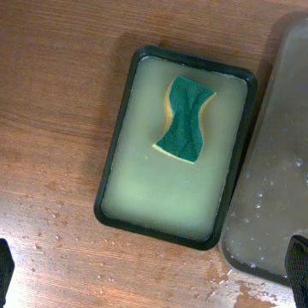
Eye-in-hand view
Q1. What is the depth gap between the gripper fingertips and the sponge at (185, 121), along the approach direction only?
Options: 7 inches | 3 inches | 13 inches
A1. 13 inches

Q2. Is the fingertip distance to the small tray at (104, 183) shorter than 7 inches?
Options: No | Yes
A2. No

